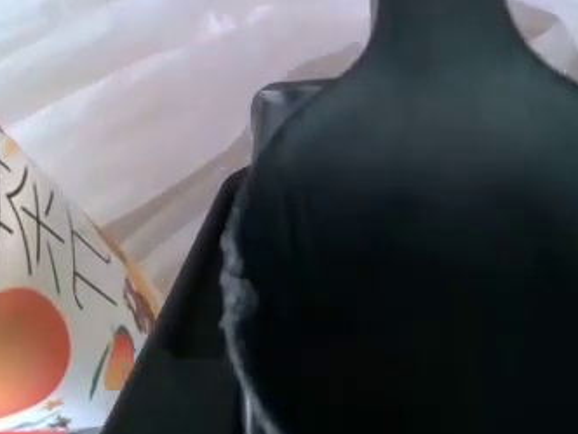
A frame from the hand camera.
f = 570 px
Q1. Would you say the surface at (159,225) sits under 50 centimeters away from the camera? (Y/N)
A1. Y.

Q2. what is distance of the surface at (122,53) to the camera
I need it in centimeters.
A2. About 17.6 centimeters.

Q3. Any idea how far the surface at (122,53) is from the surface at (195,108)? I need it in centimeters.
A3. About 3.5 centimeters.

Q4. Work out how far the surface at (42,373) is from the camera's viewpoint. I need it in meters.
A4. About 0.120 meters.

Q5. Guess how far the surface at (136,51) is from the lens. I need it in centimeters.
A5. About 17.8 centimeters.

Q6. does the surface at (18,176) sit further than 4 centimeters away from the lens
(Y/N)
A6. Y.

